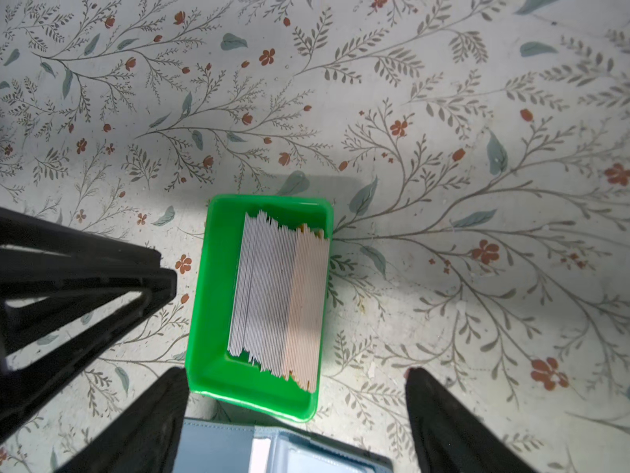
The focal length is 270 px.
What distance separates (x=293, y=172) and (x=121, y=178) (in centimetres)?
19.2

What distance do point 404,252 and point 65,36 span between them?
48.3 cm

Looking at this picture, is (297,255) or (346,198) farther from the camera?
(346,198)

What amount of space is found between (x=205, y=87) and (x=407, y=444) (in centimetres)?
33.3

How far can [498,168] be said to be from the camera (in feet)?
0.65

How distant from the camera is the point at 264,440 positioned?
0.20m

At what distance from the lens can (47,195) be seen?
287 millimetres

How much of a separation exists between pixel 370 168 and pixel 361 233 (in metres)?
0.05

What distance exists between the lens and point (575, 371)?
0.17 meters

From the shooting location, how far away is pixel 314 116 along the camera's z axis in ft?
0.76

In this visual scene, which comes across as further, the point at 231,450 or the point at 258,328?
the point at 231,450

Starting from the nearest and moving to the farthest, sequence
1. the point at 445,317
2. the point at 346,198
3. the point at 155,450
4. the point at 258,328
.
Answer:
the point at 155,450
the point at 258,328
the point at 445,317
the point at 346,198

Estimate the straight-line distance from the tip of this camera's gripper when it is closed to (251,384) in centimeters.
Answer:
11.1

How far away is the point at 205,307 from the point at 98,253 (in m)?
0.09

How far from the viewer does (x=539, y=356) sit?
17.8cm

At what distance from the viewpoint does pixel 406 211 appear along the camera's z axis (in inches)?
8.09

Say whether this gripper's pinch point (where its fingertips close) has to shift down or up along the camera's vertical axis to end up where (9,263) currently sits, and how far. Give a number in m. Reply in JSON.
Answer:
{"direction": "up", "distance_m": 0.041}

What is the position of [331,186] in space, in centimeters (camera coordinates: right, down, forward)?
(1.3, -3.9, 22.0)

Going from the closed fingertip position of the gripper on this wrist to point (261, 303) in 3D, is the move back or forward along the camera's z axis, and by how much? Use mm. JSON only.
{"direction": "forward", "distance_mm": 75}

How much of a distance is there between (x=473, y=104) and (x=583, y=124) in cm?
6.8

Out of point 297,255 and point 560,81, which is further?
point 560,81

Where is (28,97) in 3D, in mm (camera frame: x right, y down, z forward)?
(-377, -172, 319)

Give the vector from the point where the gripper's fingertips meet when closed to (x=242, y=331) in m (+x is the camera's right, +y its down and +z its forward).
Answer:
(-0.040, 0.009, 0.074)

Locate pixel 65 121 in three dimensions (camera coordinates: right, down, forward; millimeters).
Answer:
(-304, -131, 298)

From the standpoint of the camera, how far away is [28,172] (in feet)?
0.98

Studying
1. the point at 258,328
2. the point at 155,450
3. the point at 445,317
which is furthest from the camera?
the point at 445,317

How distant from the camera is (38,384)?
90 millimetres
